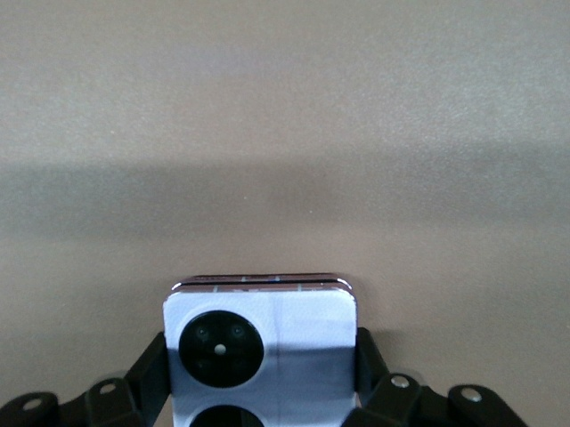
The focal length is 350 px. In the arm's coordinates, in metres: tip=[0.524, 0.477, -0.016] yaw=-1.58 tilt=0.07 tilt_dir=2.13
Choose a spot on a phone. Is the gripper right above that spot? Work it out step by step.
Phone: pixel (262, 346)
Where the gripper would land: (264, 340)
Gap right in the image ≈ 0.004 m
Gap up in the image ≈ 0.017 m
Image right, in the arm's axes = (cos(yaw), sin(yaw)) = (cos(-1.58), sin(-1.58)) = (-0.009, -1.000)
Image up, in the arm's axes = (-sin(yaw), cos(yaw)) = (1.000, -0.009)
Move = gap right × image right + gap up × image up = 0.004 × (-0.009, -1.000) + 0.017 × (1.000, -0.009) = (0.017, -0.004) m
New position = tip + move = (0.524, 0.477) + (0.017, -0.004) = (0.541, 0.473) m
Distance to move = √(0.017² + (-0.004)²) = 0.017 m
Lined up (within 0.02 m)? 0.017 < 0.02, so yes
